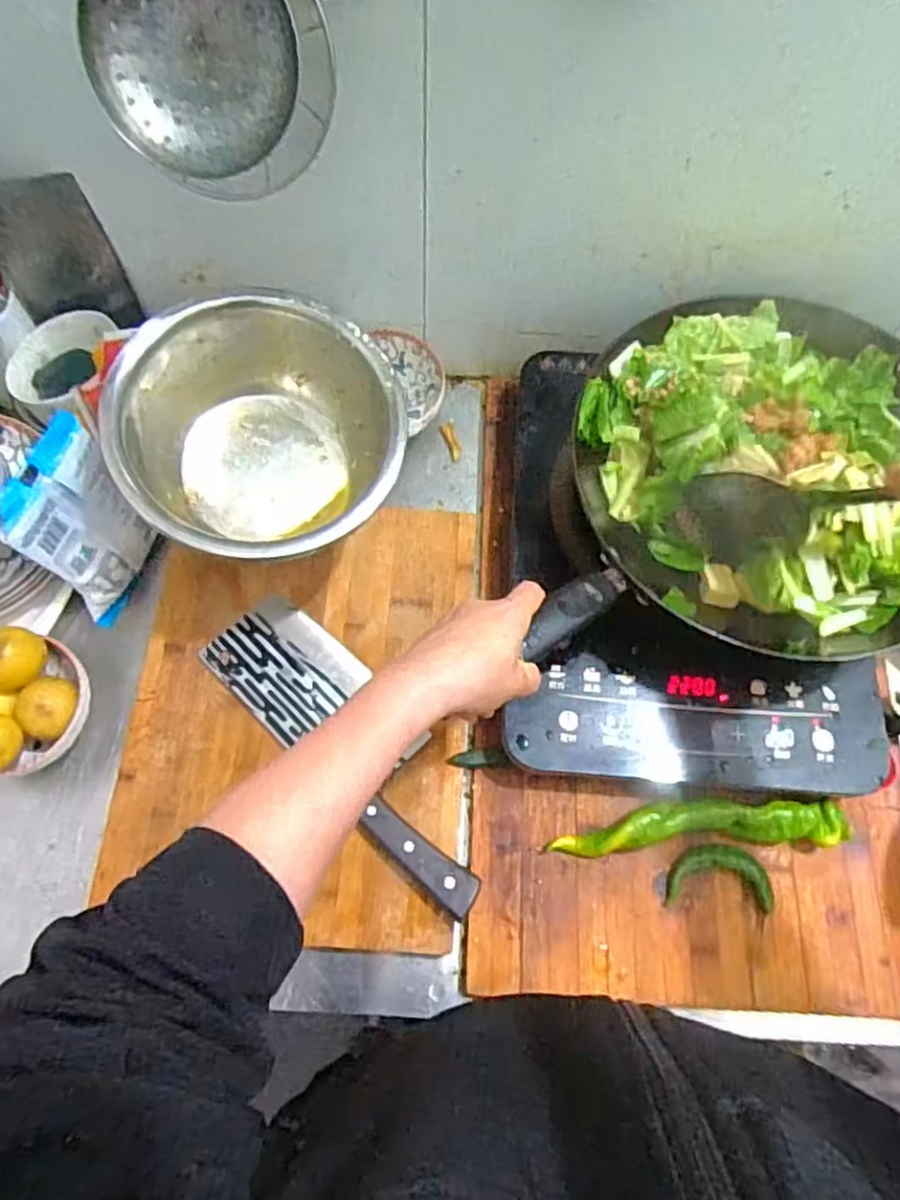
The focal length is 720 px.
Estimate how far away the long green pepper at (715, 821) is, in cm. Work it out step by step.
Edges: (546, 844), (849, 828)
Actual span ≈ 24.0 cm
Apparent span = √((849 - 546)² + (844 - 828)²) = 303 px
Distance from the camera = focal length × actual span / apparent span = 720 × 24.0 / 303 = 57.0 cm
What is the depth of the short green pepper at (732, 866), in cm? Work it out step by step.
Edges: (665, 877), (772, 887)
Actual span ≈ 8.4 cm
Apparent span = √((772 - 665)² + (887 - 877)²) = 107 px
Distance from the camera = focal length × actual span / apparent span = 720 × 8.4 / 107 = 56.5 cm
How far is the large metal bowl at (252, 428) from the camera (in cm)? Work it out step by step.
Edges: (96, 432), (409, 430)
Actual span ≈ 24.7 cm
Apparent span = √((409 - 96)² + (432 - 430)²) = 313 px
Distance from the camera = focal length × actual span / apparent span = 720 × 24.7 / 313 = 56.8 cm
